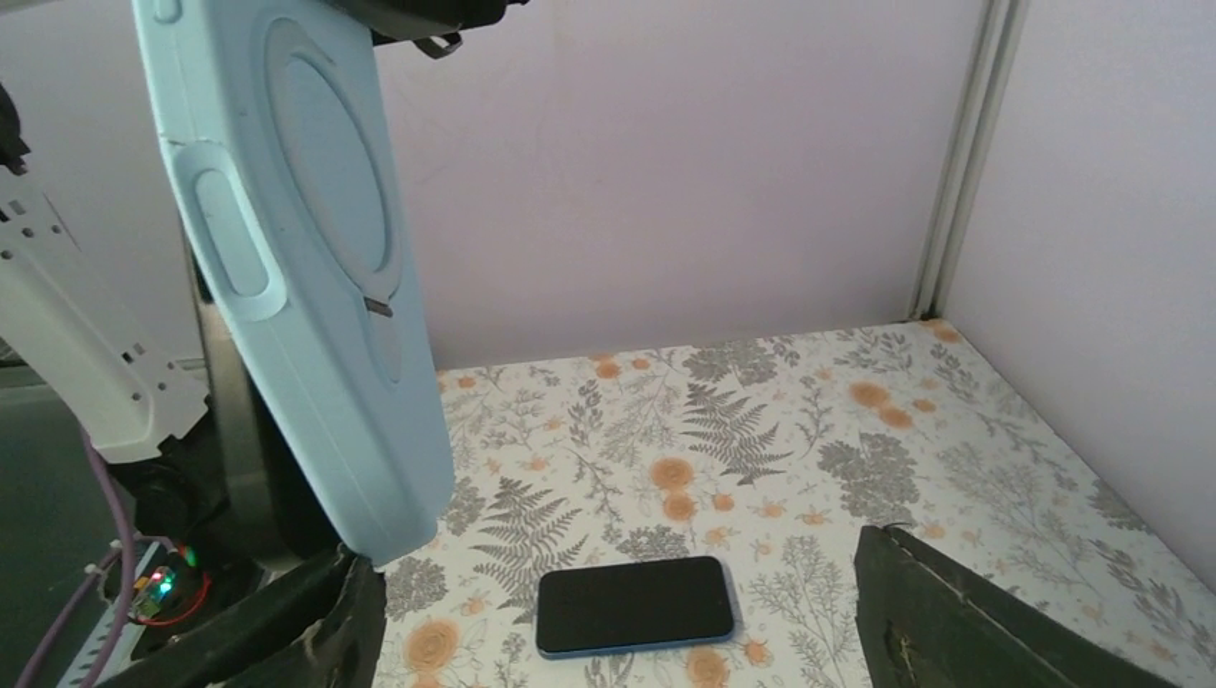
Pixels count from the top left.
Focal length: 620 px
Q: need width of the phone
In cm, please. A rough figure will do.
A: approx. 7 cm
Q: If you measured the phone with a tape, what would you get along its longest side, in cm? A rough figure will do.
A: approx. 15 cm
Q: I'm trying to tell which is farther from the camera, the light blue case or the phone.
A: the phone
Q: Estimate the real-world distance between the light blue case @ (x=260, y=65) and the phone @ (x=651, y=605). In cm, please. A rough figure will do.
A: approx. 45 cm
